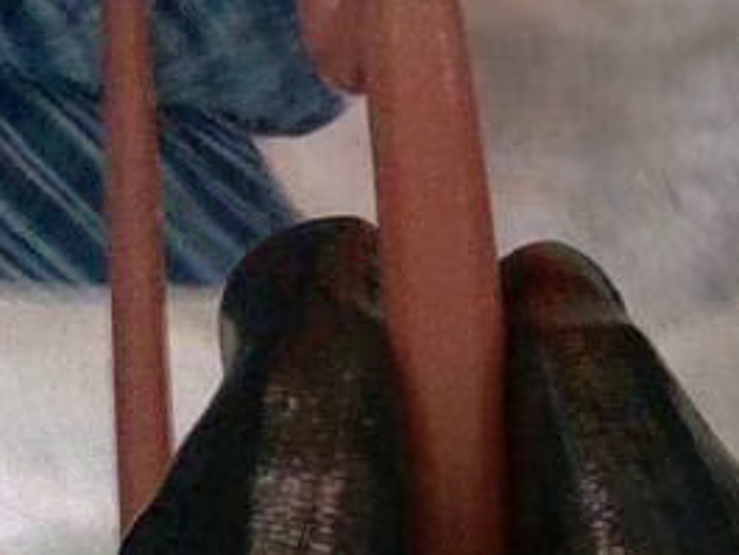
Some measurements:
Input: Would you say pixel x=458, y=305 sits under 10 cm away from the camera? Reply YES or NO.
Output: YES
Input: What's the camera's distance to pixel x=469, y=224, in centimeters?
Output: 8 cm
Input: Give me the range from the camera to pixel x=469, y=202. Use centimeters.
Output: 8 cm
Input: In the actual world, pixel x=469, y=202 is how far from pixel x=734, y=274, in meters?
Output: 0.73 m
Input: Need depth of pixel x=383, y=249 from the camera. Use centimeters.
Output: 8 cm
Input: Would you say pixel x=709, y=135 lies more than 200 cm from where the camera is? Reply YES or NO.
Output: NO
